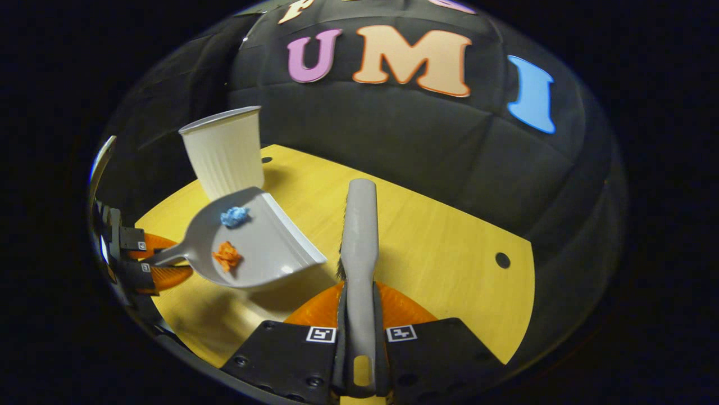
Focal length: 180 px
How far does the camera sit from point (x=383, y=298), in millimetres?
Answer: around 105 millimetres
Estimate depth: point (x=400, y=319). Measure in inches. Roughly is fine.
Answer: around 3 inches
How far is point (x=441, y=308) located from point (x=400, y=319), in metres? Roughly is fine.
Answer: around 0.21 metres
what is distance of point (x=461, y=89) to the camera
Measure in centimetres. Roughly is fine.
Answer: around 26 centimetres
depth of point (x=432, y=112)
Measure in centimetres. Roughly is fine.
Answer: around 33 centimetres
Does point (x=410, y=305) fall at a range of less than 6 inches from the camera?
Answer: yes
